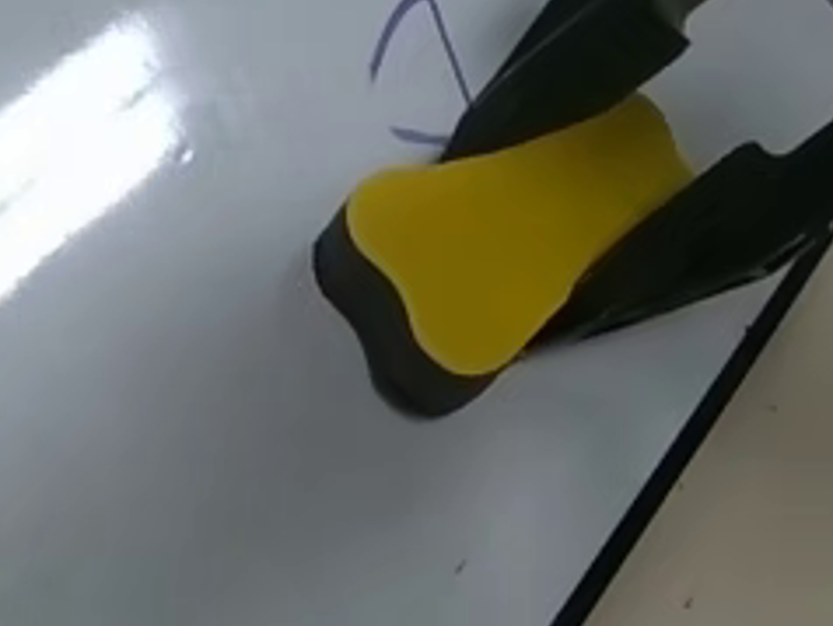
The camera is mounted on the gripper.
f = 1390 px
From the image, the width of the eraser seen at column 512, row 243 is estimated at 2.9 centimetres.
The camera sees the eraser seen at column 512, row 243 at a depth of 21.8 centimetres.
